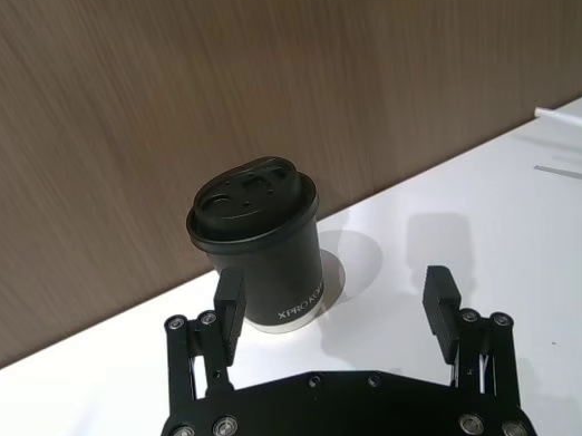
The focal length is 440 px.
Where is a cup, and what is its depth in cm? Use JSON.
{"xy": [260, 244], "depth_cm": 26.1}
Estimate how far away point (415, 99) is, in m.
0.433
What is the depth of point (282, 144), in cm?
38.7
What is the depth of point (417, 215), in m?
0.403
